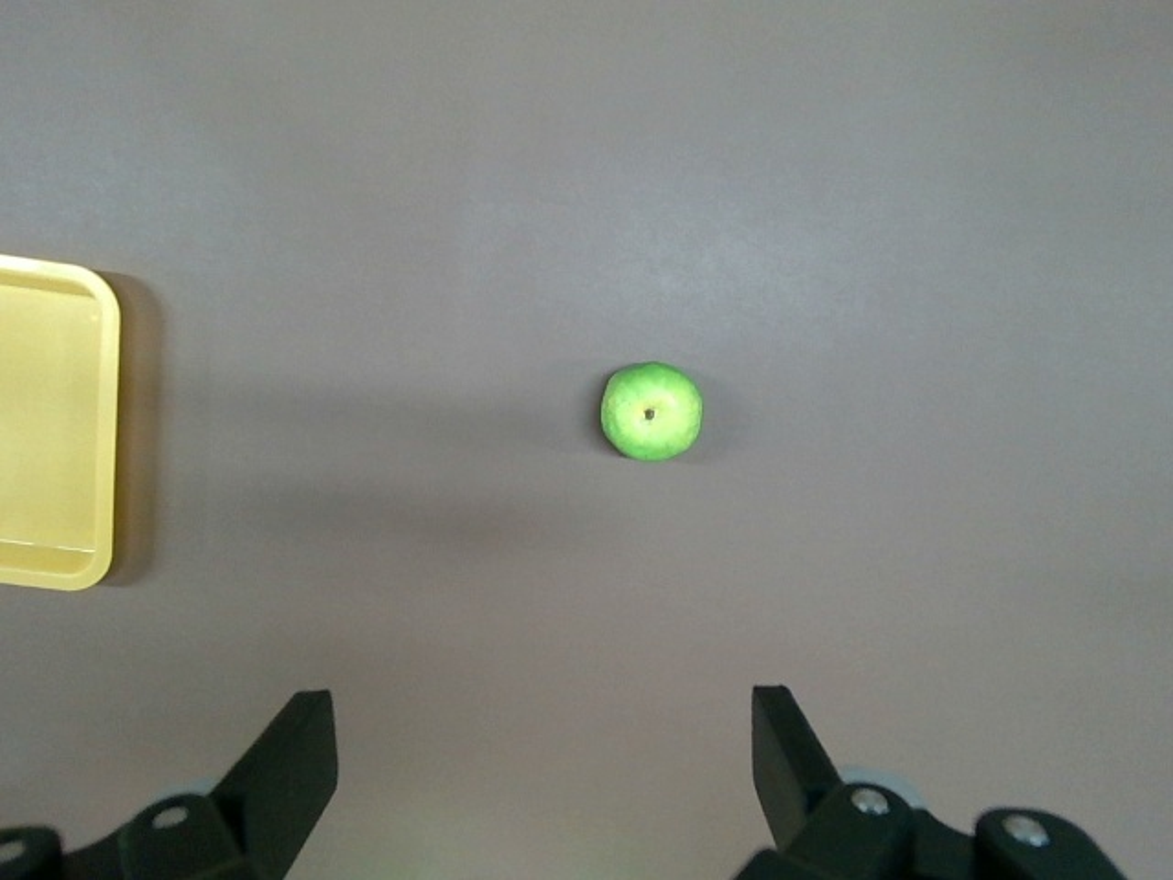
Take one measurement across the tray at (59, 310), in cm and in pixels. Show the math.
True size ~ 26.1 cm
Edges: (59, 264), (59, 589)
Size in the image = 589 - 264 = 325 px
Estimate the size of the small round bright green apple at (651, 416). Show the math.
True size ~ 7.4 cm
Edges: (651, 362), (651, 461)
Size in the image = 461 - 362 = 99 px
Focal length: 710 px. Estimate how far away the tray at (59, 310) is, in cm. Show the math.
Distance = focal length * true size / size in the image = 710 * 26.1 / 325 = 57.0 cm
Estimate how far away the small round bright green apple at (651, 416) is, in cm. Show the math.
Distance = focal length * true size / size in the image = 710 * 7.4 / 99 = 53.1 cm
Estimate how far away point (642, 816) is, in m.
0.649
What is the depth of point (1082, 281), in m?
0.572
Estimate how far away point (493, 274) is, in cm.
56.9
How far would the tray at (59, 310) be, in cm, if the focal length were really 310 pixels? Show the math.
Distance = focal length * true size / size in the image = 310 * 26.1 / 325 = 24.9 cm
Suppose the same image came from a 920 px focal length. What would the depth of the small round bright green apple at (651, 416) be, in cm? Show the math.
Distance = focal length * true size / size in the image = 920 * 7.4 / 99 = 68.8 cm
